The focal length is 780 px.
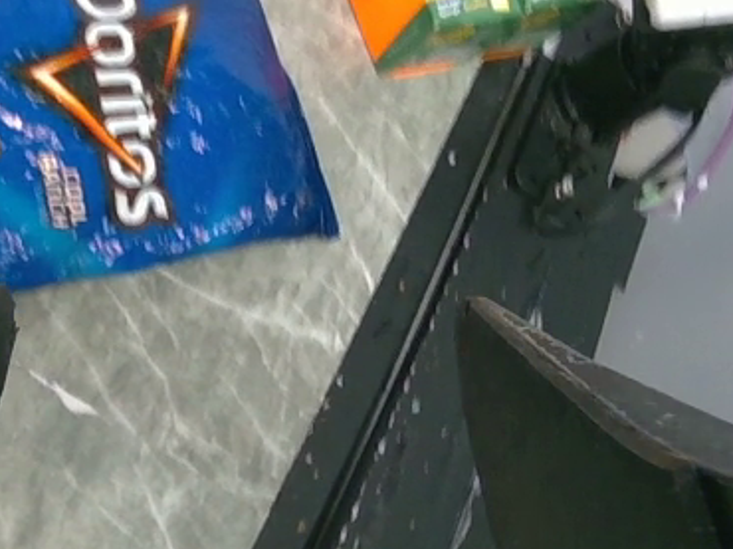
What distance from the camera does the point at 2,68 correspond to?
13.61 inches

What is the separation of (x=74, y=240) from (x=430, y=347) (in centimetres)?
22.0

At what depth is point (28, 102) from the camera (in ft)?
1.148

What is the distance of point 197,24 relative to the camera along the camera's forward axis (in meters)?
0.402

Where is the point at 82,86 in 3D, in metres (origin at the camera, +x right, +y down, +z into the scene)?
(-0.140, -0.093, 0.363)

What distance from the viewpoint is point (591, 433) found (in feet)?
0.310

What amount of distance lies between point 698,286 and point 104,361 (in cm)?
42.8

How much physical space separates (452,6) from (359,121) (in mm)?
88

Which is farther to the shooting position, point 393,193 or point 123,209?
point 393,193

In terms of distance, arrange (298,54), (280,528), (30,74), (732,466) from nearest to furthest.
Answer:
(732,466) → (30,74) → (280,528) → (298,54)

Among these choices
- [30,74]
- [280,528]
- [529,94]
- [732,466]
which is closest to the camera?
[732,466]

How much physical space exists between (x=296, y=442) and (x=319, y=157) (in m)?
0.167

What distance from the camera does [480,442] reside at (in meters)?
0.138

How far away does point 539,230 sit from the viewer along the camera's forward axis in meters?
0.532

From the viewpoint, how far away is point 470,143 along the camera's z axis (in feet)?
1.747

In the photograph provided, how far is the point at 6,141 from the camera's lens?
34.3cm

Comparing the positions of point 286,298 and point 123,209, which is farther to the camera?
point 286,298

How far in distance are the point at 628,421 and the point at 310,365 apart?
34.6 cm

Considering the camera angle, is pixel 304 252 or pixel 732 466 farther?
pixel 304 252

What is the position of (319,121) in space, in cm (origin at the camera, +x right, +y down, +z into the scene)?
(-2.9, -9.4, 47.1)

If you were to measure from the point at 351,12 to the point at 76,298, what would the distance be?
261mm

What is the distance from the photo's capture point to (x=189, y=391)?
0.396 metres

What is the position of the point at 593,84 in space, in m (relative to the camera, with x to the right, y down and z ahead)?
(0.150, -0.128, 0.532)
